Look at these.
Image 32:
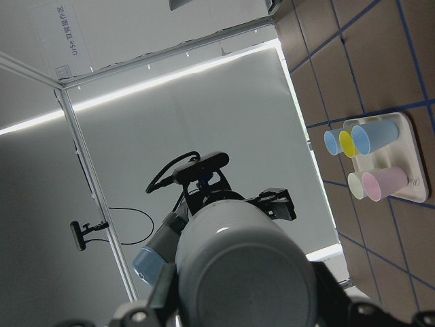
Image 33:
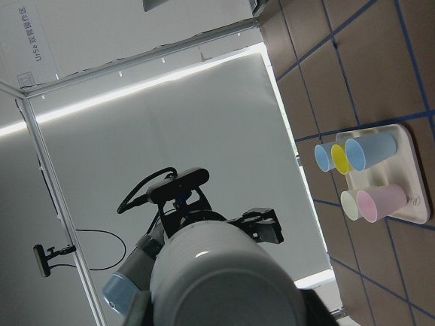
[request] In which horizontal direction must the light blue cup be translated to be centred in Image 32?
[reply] left
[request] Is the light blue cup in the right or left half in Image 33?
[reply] right
